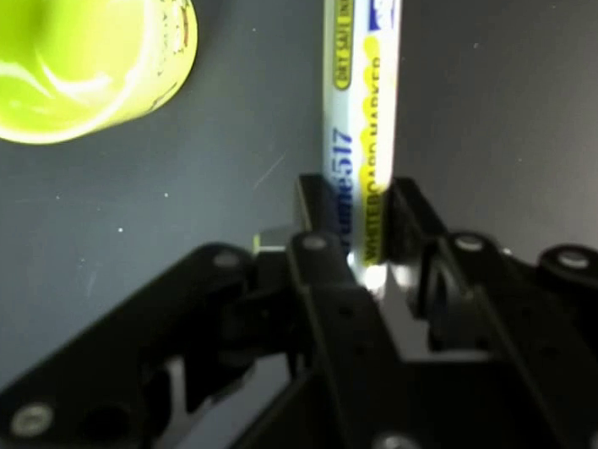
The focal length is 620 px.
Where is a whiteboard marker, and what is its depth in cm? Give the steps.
Pixel: (364, 61)
Endpoints: (322, 107), (395, 110)
Apparent span = √((395 − 322)² + (110 − 107)²) = 73 px
Physical span ≈ 1.9 cm
Distance = focal length × physical span ÷ apparent span = 620 × 1.9 ÷ 73 = 16.1 cm
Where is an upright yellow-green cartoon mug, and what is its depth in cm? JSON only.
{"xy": [54, 17], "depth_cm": 29.8}
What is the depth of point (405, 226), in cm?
14.9
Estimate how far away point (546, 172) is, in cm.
29.8
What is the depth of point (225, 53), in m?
0.30
